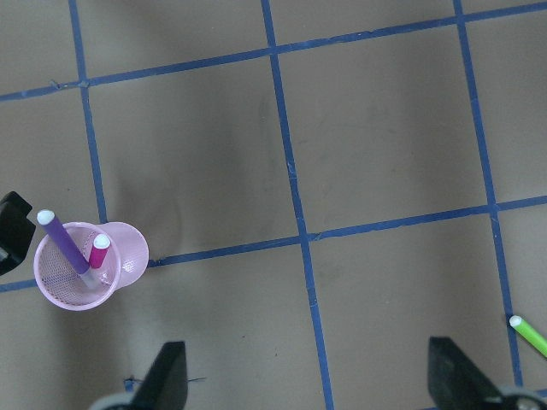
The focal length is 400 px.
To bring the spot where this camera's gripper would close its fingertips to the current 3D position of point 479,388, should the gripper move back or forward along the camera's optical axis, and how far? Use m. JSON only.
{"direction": "back", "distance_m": 0.050}

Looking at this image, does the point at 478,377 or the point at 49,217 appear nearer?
the point at 478,377

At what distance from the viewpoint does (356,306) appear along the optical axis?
496 millimetres

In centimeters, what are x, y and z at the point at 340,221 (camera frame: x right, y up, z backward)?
(8.2, -2.1, -49.7)

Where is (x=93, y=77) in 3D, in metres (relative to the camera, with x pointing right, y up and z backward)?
(-0.230, 0.162, -0.503)

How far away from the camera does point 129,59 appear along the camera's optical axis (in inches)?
19.77

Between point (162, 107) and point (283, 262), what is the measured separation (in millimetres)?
248

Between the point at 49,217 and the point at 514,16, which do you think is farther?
the point at 514,16

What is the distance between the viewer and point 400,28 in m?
0.496

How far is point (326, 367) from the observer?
49.7 centimetres

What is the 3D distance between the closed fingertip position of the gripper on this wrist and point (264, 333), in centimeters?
35.5

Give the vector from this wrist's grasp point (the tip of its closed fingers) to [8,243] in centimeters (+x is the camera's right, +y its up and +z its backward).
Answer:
(-21.4, 2.8, -14.1)

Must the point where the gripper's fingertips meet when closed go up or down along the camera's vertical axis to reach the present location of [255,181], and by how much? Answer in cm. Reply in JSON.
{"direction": "up", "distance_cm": 8.7}

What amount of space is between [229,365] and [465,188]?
368 mm

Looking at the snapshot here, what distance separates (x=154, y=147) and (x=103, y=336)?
24.8cm

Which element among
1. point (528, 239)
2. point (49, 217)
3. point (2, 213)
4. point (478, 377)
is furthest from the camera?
point (528, 239)

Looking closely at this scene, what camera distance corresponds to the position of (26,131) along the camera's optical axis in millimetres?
505

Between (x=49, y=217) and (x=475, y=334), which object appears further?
(x=475, y=334)

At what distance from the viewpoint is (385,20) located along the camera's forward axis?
1.627ft

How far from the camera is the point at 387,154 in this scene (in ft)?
1.626

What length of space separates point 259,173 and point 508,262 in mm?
328

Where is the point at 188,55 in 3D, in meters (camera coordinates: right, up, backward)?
(-0.109, 0.189, -0.500)

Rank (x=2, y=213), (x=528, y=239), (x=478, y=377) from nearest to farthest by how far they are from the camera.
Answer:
(x=478, y=377) → (x=2, y=213) → (x=528, y=239)

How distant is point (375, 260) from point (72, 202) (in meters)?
0.390

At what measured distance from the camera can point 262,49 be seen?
499 millimetres

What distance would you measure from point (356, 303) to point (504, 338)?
0.189m

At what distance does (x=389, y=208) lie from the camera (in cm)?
49.5
